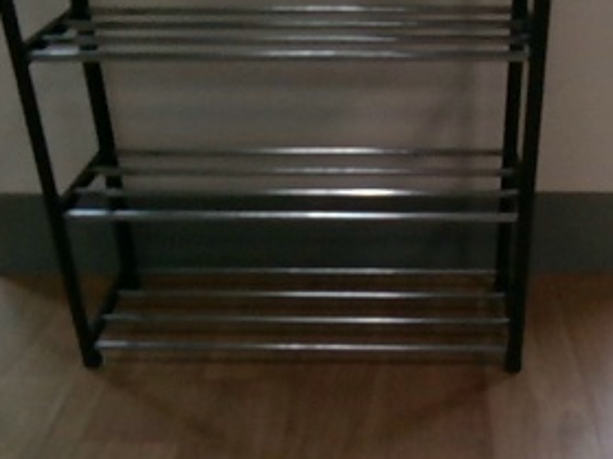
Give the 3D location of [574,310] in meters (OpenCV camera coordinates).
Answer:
(0.351, 0.105, 1.113)

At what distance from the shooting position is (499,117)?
3.876ft

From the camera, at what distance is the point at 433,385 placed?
981 mm

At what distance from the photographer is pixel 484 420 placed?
0.913 meters

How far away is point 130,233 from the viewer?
4.268 feet

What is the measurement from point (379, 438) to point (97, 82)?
622mm

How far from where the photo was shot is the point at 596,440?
86.7 cm

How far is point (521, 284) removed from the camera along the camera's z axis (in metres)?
0.984

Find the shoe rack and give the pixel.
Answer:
(297, 31)

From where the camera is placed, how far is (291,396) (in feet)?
3.226

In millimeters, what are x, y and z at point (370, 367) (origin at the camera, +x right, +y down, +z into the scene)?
(76, 164, 1026)

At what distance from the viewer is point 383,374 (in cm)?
100.9

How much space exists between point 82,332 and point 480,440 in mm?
494
